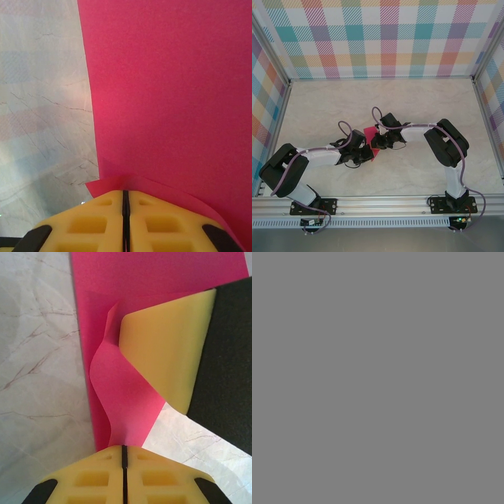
> by how far is the paper @ (x=198, y=85) above or below the gripper axis in the wrist cam image
up: 2.1 inches
> Give me the side offset to the paper @ (x=198, y=85), measured from the fingertips.
right: 0.8 inches
